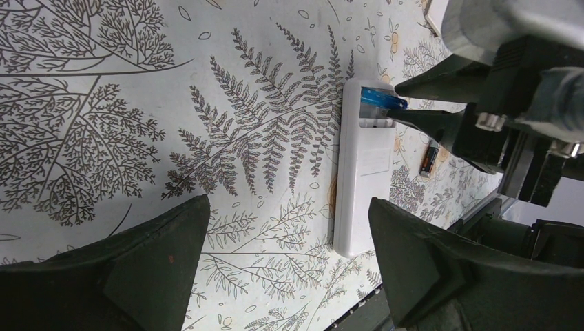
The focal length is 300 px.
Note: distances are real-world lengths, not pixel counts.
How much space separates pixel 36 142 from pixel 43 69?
0.085ft

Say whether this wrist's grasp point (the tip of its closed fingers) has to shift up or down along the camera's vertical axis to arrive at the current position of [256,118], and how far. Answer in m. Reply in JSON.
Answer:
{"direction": "up", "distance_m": 0.047}

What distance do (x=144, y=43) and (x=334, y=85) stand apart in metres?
0.122

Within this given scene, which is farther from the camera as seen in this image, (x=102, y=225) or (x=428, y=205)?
(x=428, y=205)

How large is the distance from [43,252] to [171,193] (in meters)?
0.052

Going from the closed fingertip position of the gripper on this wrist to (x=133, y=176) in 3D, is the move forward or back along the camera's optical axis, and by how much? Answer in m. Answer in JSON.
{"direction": "back", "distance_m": 0.021}

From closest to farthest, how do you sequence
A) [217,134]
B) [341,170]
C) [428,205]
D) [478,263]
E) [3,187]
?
[478,263] → [3,187] → [217,134] → [341,170] → [428,205]

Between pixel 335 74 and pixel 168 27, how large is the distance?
0.112 meters

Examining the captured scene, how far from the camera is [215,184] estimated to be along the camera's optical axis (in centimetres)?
15.6

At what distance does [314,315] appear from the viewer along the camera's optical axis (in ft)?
0.761

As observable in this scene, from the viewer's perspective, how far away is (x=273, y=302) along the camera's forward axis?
200mm

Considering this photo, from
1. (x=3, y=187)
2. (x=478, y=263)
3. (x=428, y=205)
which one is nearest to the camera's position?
(x=478, y=263)

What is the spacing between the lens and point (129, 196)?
0.129 metres

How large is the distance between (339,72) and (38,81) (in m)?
0.163

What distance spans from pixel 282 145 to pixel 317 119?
0.110 feet

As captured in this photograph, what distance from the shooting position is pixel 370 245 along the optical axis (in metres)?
0.236

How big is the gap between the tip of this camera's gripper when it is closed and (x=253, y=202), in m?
0.033

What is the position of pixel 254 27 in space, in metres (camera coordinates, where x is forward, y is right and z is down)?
(0.156, -0.021, -0.075)

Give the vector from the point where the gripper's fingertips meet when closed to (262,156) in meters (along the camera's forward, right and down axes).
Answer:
(0.024, -0.016, -0.026)

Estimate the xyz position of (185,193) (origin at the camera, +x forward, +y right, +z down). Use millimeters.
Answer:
(146, -53, 12)

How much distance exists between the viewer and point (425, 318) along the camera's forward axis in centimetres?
8.6

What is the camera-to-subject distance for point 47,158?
10.8cm

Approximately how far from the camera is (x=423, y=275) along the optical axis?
8.7 cm

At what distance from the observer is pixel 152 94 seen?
0.128 m

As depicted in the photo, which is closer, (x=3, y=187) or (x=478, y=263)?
(x=478, y=263)

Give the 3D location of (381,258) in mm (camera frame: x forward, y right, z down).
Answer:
(127, 38, 39)

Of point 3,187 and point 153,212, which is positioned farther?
point 153,212
